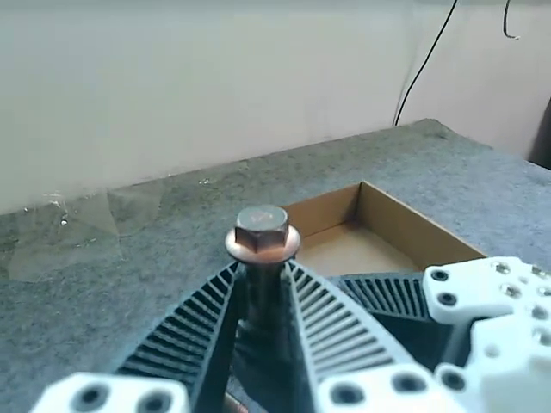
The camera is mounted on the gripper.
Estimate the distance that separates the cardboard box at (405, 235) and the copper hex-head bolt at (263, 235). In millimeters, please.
313 mm
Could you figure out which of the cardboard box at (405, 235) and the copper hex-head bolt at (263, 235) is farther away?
The cardboard box
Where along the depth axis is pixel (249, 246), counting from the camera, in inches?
4.6 in
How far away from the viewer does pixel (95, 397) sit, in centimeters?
7.0 cm
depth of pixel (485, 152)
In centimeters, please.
65.0 cm
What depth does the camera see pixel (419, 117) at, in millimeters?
766 mm
